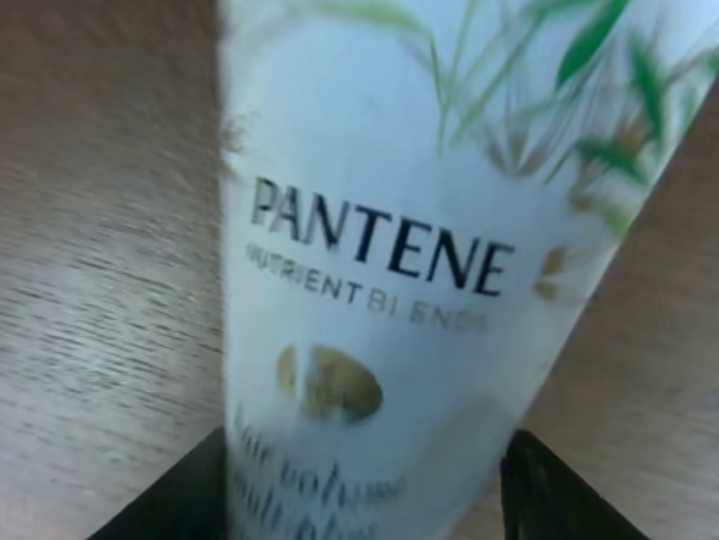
Q1. Where along the depth axis is the spot at 378,197, counting from the camera (centimeters)? A rough figure will do. Leave out the unit.
A1. 6

Q2. Where along the depth axis is the spot at 670,421, counting from the camera (centimeters)? A rough figure will do. Leave out the unit.
A2. 10

Q3. Where along the depth axis is the spot at 238,218, counting from the camera (centimeters)? A rough figure will do. Leave out the unit.
A3. 7

Q4. Where along the depth axis is the spot at 83,141, counting from the camera (centimeters)? A rough figure will do. Leave out the unit.
A4. 12

